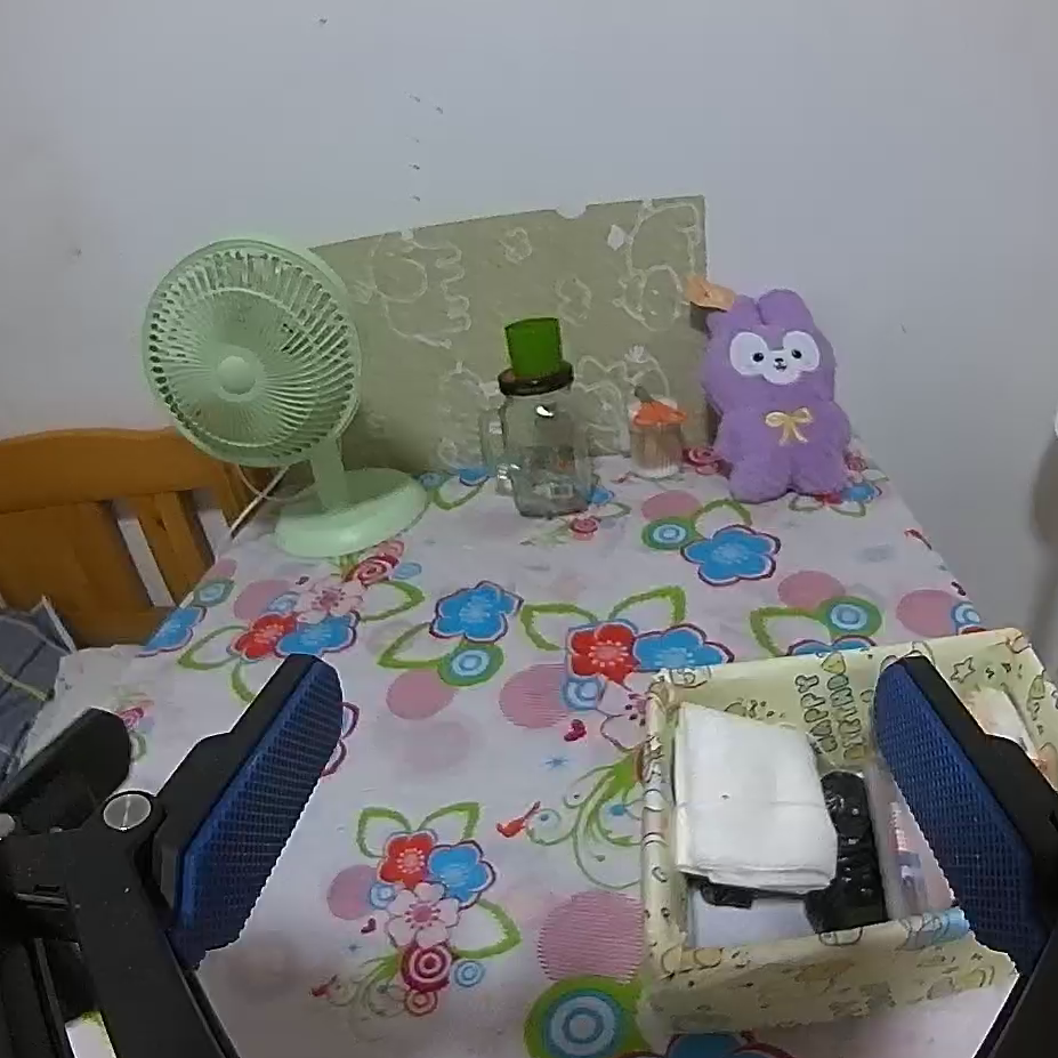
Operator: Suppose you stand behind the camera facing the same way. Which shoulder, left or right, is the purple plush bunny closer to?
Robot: Right
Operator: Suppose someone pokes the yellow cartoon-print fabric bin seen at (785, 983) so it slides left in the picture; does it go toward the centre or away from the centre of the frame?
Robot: Toward the centre
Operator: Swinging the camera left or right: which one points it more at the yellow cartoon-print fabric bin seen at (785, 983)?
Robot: Right
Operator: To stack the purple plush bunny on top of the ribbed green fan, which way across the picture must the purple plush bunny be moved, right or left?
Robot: Left
